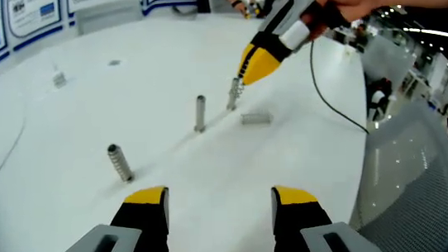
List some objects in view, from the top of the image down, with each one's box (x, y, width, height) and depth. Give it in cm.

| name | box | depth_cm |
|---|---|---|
| metal rod | [226, 78, 14, 33] | 28.6 |
| metal rod | [194, 95, 12, 37] | 22.3 |
| metal rod | [107, 144, 27, 38] | 14.6 |

